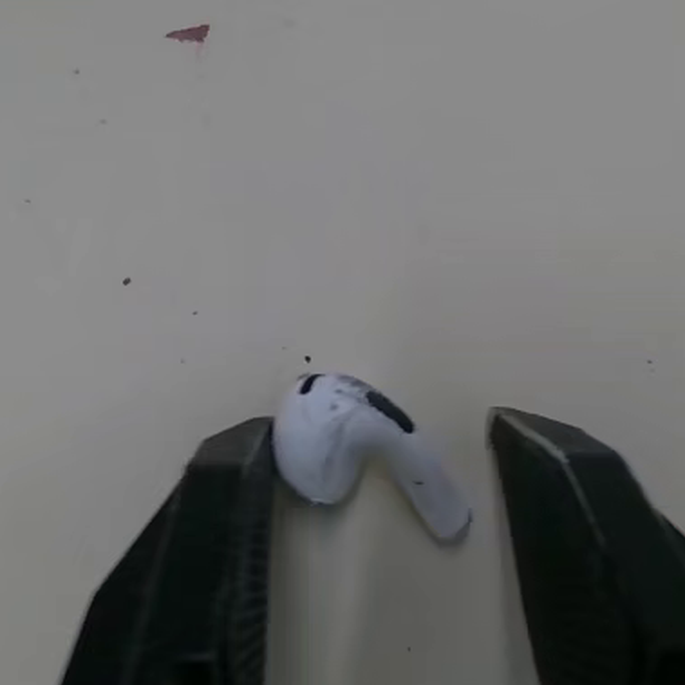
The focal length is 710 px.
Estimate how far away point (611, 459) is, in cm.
7.6
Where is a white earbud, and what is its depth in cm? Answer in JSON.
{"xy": [335, 422], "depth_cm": 8.9}
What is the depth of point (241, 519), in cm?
7.2
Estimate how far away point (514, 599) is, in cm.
9.7
